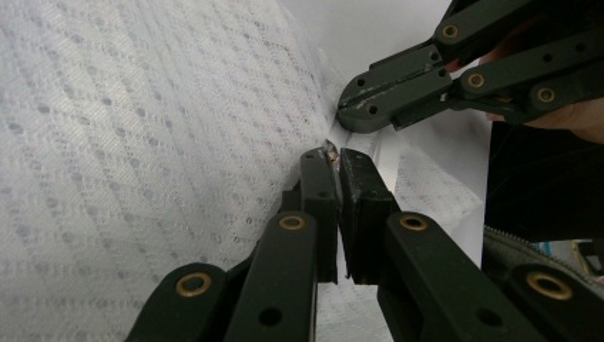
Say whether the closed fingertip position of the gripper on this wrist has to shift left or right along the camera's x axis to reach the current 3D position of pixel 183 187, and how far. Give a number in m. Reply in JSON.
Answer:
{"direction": "left", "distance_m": 0.044}

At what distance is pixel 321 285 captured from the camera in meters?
0.11

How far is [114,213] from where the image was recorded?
0.08 meters

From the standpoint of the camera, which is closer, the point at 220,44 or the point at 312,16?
the point at 220,44

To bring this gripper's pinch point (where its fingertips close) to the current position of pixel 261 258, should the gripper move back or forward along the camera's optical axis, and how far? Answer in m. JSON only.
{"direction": "back", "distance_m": 0.052}

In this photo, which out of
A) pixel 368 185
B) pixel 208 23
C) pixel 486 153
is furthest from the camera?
pixel 486 153

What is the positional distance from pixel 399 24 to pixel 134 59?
0.508ft

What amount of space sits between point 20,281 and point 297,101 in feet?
0.31

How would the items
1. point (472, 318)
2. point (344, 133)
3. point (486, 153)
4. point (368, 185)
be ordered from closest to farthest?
point (472, 318), point (368, 185), point (344, 133), point (486, 153)

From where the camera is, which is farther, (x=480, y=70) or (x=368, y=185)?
(x=480, y=70)

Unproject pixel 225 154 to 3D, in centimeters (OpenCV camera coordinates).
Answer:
(-2.5, -0.5, 10.0)

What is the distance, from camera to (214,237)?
91 mm

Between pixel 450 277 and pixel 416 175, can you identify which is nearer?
pixel 450 277

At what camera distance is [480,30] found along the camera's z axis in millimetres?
114

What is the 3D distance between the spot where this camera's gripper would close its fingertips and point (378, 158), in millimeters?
39

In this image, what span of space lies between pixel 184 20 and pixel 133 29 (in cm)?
1.8

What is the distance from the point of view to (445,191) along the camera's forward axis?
0.530 ft

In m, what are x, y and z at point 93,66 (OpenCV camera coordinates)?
(-0.056, -0.028, 0.082)

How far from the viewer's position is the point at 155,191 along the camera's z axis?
0.278 feet

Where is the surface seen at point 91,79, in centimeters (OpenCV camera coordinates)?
(-5.6, -2.4, 8.1)

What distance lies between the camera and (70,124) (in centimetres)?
7.6

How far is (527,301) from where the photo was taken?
0.05 meters

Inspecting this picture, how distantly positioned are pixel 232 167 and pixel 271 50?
51 millimetres

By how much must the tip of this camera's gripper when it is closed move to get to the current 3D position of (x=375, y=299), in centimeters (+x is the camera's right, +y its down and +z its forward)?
(1.7, 4.6, 0.3)

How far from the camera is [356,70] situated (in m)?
0.15

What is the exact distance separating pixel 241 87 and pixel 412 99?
0.202ft

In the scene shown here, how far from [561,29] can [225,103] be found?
4.94 inches
